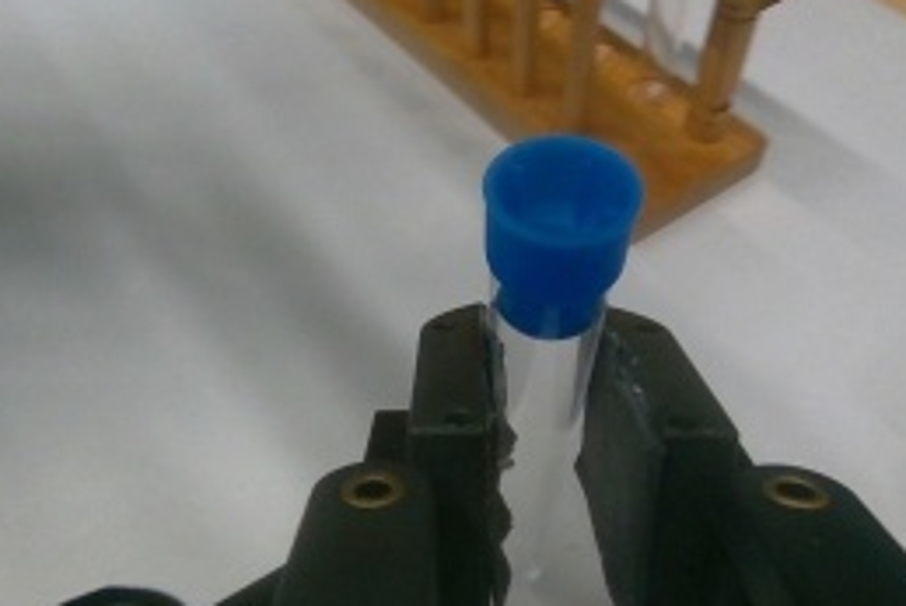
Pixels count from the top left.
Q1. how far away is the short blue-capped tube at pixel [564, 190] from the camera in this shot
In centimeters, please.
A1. Close to 6.5 cm.

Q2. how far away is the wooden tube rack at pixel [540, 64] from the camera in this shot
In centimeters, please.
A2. Close to 30.1 cm.

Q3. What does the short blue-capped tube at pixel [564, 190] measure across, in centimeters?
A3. Somewhere near 1.2 cm.

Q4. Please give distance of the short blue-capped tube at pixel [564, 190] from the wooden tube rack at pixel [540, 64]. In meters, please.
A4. It's about 0.255 m.

